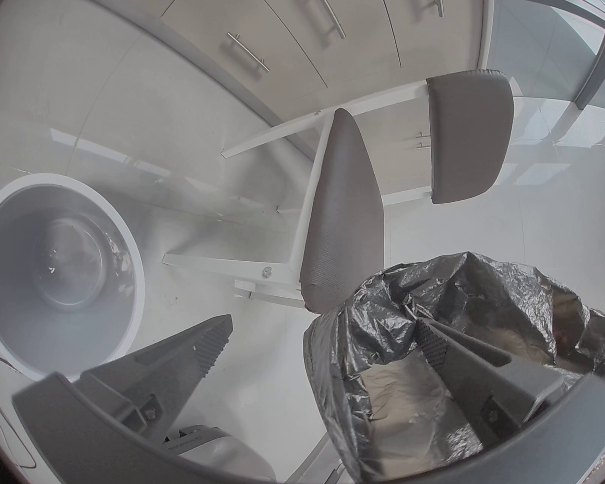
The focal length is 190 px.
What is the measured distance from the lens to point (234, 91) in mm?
553

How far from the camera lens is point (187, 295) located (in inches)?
19.25

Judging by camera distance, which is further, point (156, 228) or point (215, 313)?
point (215, 313)

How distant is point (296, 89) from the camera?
488 millimetres

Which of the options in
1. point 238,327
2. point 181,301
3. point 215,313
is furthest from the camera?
point 238,327

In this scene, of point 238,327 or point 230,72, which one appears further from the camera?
point 238,327

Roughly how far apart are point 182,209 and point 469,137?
725 mm

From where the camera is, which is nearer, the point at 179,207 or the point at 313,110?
the point at 179,207

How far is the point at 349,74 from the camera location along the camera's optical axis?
0.412 meters

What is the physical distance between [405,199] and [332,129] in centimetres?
38.7

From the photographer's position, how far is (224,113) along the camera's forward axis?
555mm

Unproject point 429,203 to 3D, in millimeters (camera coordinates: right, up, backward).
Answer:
(744, 216, -980)

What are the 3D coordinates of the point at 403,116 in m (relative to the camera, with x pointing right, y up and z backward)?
(0.355, 0.443, -0.548)

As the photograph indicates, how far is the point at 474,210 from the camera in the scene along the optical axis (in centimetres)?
84.8

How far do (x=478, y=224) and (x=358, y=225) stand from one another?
1051 mm

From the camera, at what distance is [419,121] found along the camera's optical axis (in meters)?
0.553

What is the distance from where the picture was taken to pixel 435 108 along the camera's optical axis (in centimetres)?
27.0

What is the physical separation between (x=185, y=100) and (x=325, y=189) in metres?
0.542

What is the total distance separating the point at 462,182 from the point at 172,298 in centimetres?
83.5

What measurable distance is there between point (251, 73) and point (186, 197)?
0.400 meters

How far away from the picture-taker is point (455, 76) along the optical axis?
205 millimetres

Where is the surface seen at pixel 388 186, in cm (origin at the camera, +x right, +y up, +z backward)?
(53.6, 34.5, -110.5)

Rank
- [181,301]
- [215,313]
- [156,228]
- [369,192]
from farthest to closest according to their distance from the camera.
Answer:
[215,313], [181,301], [156,228], [369,192]
